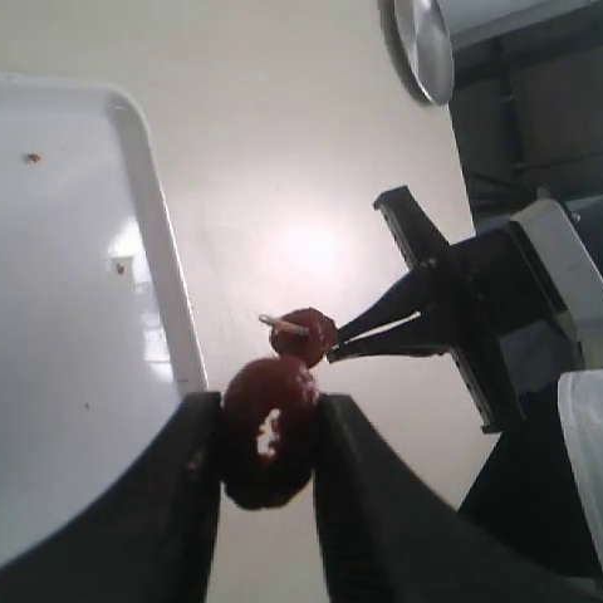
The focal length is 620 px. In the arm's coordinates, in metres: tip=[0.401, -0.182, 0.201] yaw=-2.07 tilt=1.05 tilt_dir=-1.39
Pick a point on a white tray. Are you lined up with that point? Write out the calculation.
White tray: pixel (24, 377)
Where the gripper would land if it went straight down: left of the picture
Offset right in the picture ≈ 0.083 m
Offset up in the picture ≈ 0.021 m
Picture right, in the arm's axes = (cos(yaw), sin(yaw)) = (cos(-2.07), sin(-2.07)) = (-0.479, -0.878)
Picture up, in the arm's axes = (-sin(yaw), cos(yaw)) = (0.878, -0.479)
Move = offset right × picture right + offset up × picture up = 0.083 × (-0.479, -0.878) + 0.021 × (0.878, -0.479) = (-0.021, -0.083) m
New position = tip + move = (0.401, -0.182) + (-0.021, -0.083) = (0.380, -0.265) m
Distance to move = √((-0.021)² + (-0.083)²) = 0.086 m
Lined up (within 0.02 m)? 0.086 ≥ 0.02, so no
